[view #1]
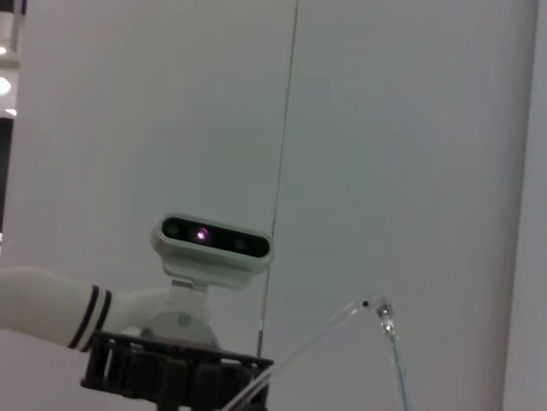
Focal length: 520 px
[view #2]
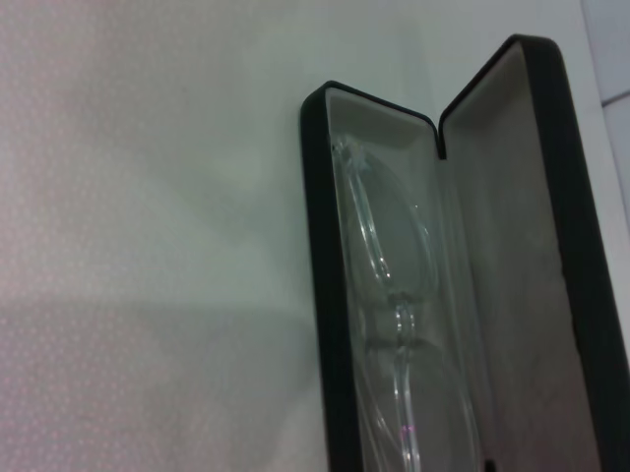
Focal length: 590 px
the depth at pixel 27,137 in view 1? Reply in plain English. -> The depth of pixel 27,137 in view 1 is 80.2 cm.
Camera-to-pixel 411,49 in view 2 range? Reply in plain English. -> The range from the camera to pixel 411,49 in view 2 is 29.1 cm.
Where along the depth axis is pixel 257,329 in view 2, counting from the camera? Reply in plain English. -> The distance between the lens and pixel 257,329 in view 2 is 19.5 cm.
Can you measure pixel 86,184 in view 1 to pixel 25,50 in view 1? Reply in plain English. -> The direct distance between pixel 86,184 in view 1 and pixel 25,50 in view 1 works out to 22.5 cm.
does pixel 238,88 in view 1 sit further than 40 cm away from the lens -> Yes.
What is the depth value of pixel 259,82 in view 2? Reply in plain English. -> The distance from the camera to pixel 259,82 in view 2 is 22.1 cm.
